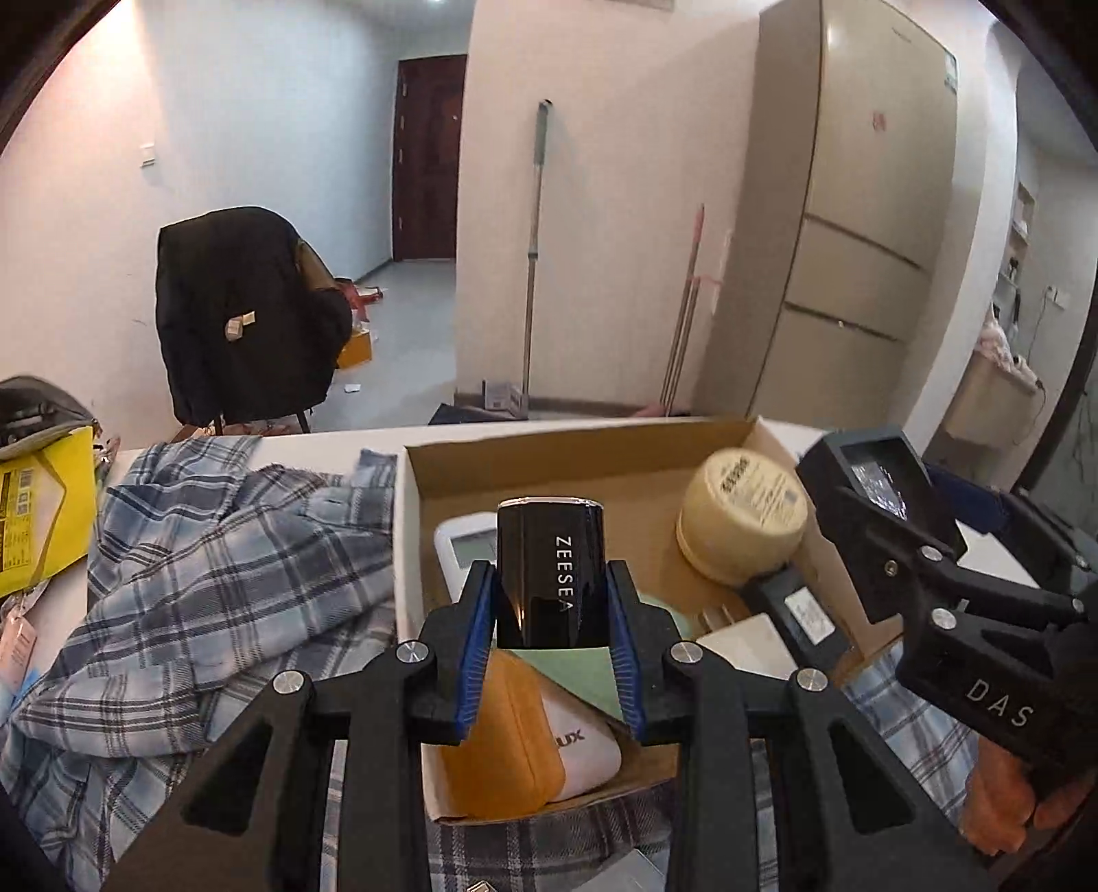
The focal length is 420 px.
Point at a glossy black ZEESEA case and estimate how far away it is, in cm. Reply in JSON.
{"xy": [549, 576], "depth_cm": 10.6}
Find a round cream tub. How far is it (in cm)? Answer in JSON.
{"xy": [744, 525], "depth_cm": 19.1}
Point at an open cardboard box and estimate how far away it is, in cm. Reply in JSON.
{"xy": [584, 460], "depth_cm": 25.8}
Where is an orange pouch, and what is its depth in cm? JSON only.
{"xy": [500, 748], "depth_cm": 11.6}
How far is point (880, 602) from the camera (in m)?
0.098
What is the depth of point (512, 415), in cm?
162.6
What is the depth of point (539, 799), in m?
0.102
